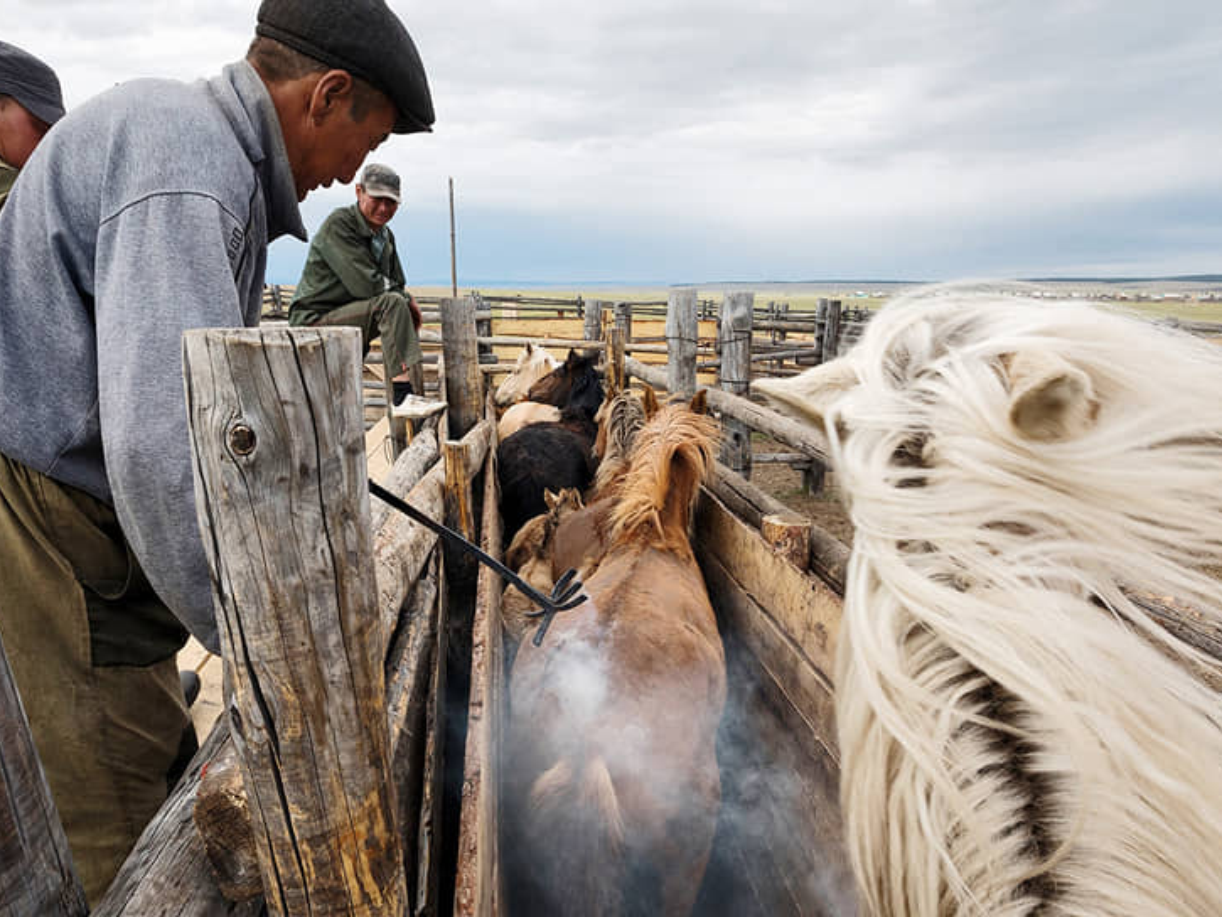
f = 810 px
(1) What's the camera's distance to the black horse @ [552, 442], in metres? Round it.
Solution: The camera is separated from the black horse @ [552, 442] by 3.34 m.
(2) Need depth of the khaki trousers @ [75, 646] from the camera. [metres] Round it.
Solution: Along the camera's viewing axis, the khaki trousers @ [75, 646] is 1.27 m out.
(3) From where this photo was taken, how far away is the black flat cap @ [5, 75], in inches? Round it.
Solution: Relative to the camera, the black flat cap @ [5, 75] sits at a depth of 66 in.
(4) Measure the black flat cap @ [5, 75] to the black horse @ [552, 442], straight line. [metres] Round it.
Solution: The distance from the black flat cap @ [5, 75] to the black horse @ [552, 442] is 2.05 m.
